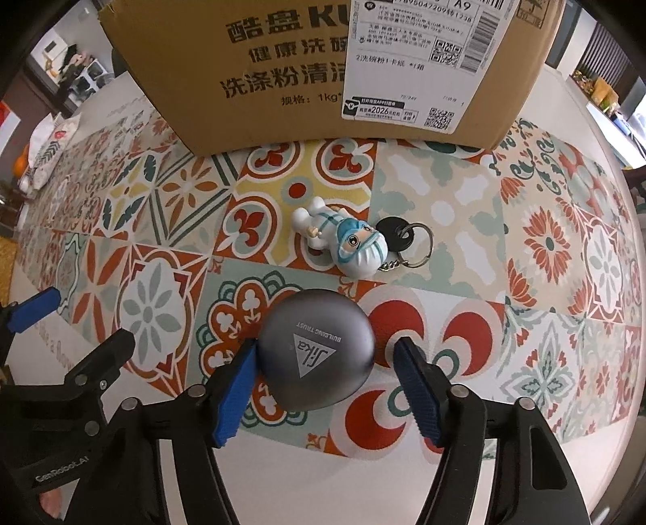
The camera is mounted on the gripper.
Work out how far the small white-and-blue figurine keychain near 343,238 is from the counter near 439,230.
Close to 0.064 meters.

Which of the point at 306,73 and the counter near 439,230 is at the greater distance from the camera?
The counter near 439,230, it's more distant.

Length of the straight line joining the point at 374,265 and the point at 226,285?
About 0.087 meters.

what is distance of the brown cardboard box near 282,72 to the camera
0.094 meters, roughly.

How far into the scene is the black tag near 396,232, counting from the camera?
0.132 meters.

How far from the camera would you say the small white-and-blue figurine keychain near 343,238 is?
0.112 meters.

